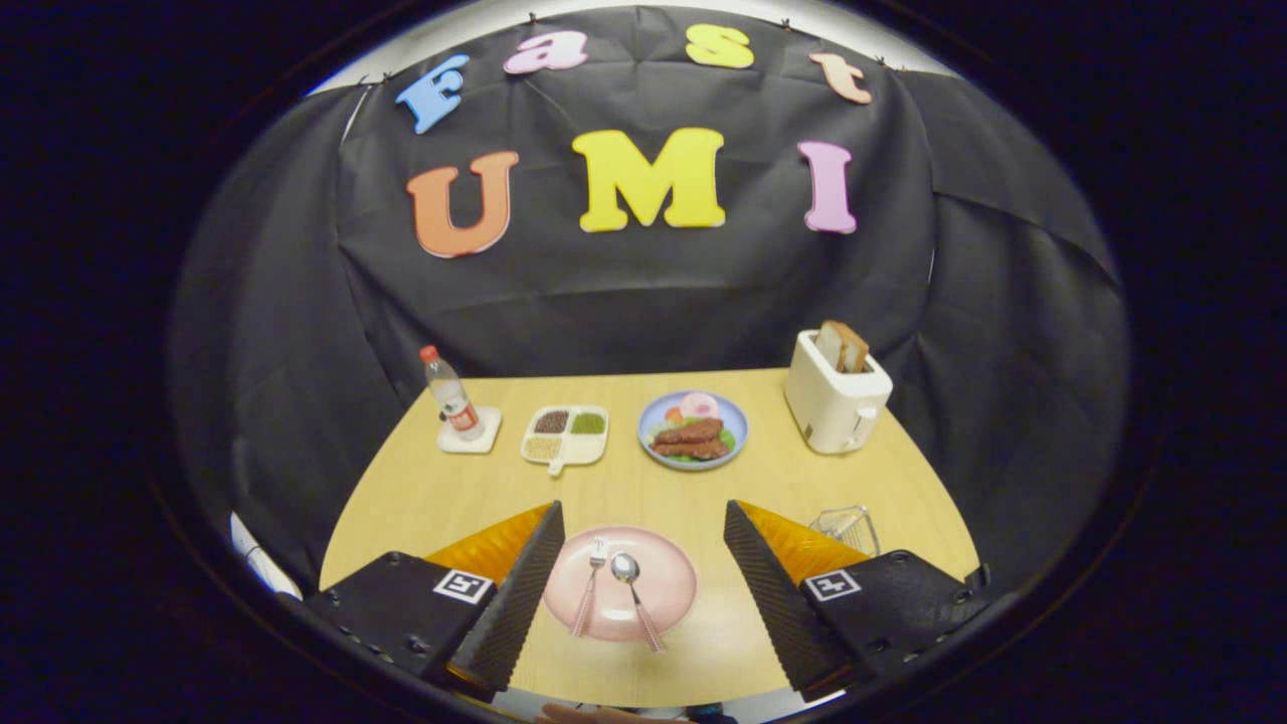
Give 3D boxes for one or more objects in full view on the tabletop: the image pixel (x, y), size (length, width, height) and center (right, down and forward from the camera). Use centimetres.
- white divided dish: [560, 448], [15.4, 12.2, 1.8], [-14.8, 17.5, 56.1] cm

